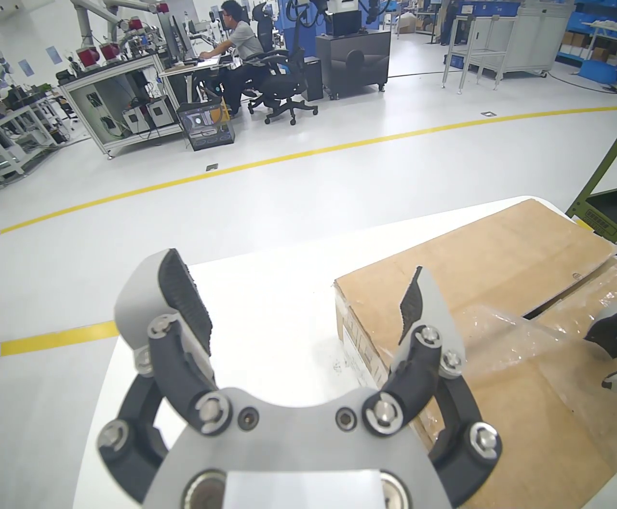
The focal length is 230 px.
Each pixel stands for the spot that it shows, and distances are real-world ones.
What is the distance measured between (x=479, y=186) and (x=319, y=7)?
9.580ft

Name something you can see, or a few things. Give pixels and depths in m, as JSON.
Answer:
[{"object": "box", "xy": [506, 255], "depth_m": 0.252}]

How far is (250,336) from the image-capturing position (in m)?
0.40

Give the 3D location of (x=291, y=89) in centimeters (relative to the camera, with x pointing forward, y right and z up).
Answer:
(264.0, -9.6, 196.8)

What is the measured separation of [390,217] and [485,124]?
182.2 centimetres

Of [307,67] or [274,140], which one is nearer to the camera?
[274,140]

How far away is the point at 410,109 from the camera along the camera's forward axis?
2609 mm

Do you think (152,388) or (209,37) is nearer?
(152,388)

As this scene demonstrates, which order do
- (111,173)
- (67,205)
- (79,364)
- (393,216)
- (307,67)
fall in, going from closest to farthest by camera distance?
(79,364) → (393,216) → (67,205) → (111,173) → (307,67)

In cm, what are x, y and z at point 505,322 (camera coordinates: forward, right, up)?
(20.6, 19.4, -6.2)

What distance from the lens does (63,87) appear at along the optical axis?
2186 mm

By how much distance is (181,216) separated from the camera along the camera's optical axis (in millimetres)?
1753

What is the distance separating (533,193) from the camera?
146.6 cm

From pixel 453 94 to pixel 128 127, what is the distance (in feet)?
13.35

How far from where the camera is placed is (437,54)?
423.6 cm

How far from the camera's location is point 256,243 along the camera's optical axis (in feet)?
4.77

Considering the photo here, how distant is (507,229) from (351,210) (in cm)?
132.1

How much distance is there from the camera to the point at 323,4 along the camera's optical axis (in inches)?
101.28
